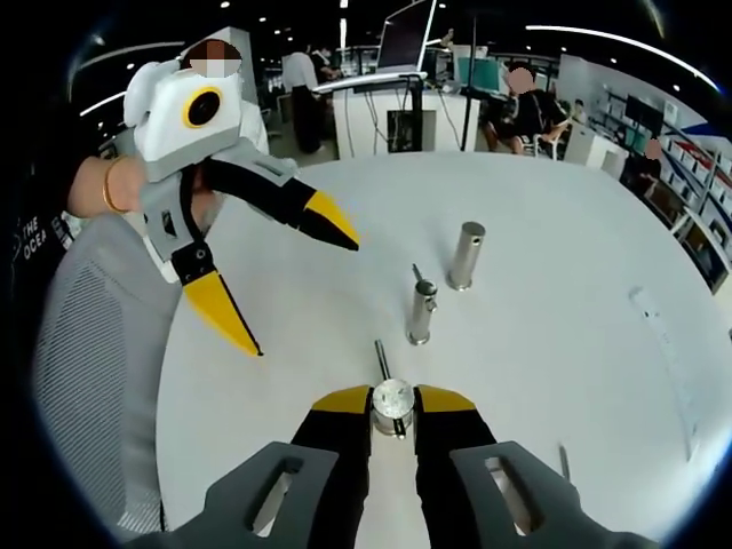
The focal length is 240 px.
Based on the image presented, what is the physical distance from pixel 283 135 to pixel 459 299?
13.237ft

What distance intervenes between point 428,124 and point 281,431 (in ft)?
7.128

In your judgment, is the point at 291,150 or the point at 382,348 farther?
the point at 291,150

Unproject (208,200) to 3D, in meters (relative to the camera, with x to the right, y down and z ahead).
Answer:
(-0.140, -0.064, 0.153)

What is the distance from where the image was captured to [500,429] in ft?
0.442

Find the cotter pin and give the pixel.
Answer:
(381,358)

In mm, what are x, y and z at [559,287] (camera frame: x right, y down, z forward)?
(199, 9, 216)

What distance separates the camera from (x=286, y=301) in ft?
0.721

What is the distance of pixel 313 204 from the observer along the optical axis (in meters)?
0.155

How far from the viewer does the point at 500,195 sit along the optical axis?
344 mm

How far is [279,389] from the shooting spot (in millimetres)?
163

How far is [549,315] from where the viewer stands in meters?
0.195

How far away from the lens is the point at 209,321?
0.092 metres

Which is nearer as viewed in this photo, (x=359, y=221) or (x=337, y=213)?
(x=337, y=213)

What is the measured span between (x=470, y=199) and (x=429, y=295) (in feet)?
0.833

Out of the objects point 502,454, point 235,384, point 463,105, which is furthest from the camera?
point 463,105

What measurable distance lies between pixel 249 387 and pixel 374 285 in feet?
0.480

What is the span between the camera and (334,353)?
0.602ft
